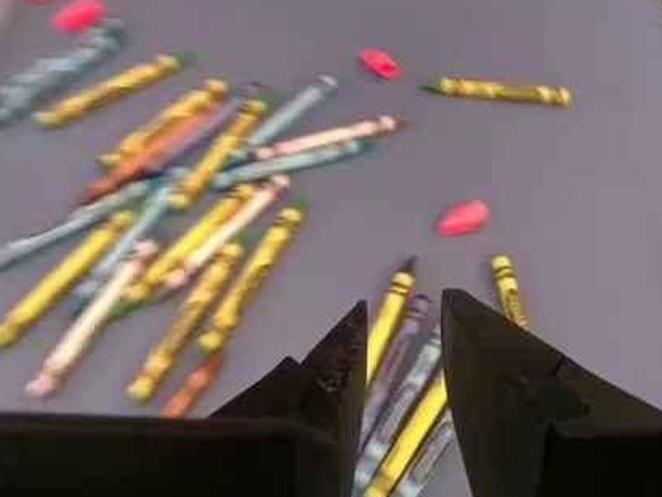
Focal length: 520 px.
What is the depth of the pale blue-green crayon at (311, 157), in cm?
28.2
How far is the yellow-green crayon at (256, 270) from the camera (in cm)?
25.9
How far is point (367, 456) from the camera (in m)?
0.211
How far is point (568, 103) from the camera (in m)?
0.318
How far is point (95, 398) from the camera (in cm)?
21.9
